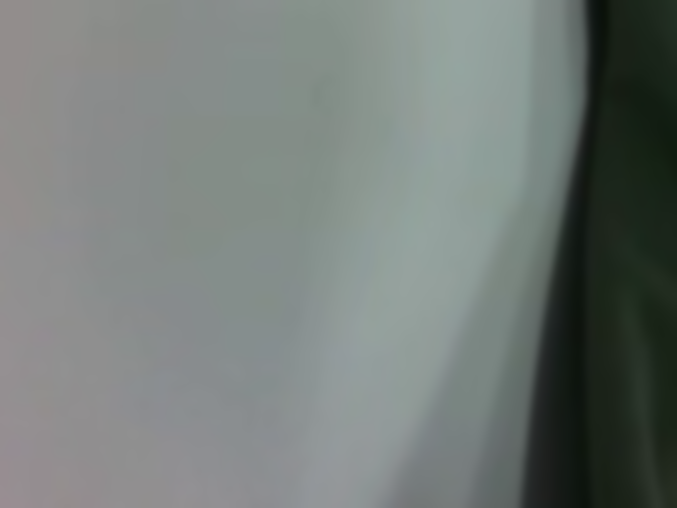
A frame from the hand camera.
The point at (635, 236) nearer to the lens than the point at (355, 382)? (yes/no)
No
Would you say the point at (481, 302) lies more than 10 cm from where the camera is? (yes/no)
Yes
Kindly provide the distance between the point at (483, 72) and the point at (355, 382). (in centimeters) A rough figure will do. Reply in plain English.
They're about 6 cm apart.
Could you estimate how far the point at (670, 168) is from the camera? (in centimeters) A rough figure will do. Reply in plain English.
That's 22 cm.
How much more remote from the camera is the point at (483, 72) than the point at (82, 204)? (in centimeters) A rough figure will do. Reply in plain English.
That's about 7 cm.
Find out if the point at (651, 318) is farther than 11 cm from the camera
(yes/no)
Yes
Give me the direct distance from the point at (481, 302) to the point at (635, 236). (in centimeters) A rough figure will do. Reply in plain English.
4 cm
